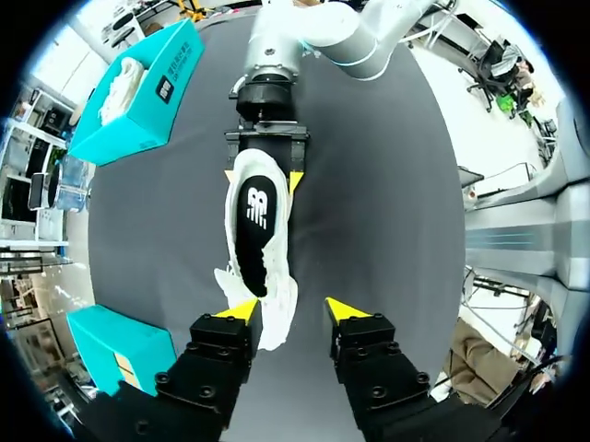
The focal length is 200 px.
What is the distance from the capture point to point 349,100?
33.3cm

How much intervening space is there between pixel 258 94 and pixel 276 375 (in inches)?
18.38

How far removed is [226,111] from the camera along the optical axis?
1.091 feet

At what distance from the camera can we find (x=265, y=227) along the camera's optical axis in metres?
0.283

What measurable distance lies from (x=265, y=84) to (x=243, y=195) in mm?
163

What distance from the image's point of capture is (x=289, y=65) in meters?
0.214

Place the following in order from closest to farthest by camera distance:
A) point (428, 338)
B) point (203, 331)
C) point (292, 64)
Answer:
point (203, 331) → point (292, 64) → point (428, 338)

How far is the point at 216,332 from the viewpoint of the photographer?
7.4 cm

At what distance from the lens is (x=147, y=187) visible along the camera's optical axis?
0.324 m

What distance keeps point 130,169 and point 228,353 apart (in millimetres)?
480

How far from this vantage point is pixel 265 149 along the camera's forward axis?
1.072ft

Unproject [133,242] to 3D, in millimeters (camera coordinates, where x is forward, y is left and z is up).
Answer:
(317, 348, -37)

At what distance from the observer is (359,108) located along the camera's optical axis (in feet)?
1.087

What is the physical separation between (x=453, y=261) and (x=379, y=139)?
11.88 inches

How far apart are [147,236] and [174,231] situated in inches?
2.96

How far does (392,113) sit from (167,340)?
2.236 feet

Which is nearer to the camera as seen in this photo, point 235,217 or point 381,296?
point 235,217

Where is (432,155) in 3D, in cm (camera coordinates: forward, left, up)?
(32.4, -30.4, 15.4)

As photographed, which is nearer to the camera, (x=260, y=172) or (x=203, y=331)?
(x=203, y=331)

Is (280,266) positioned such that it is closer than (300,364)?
Yes

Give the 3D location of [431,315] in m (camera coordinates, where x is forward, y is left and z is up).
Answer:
(0.305, -0.295, -0.191)

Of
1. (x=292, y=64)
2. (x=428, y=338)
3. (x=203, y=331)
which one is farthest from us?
(x=428, y=338)

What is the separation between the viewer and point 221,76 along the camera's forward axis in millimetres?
341
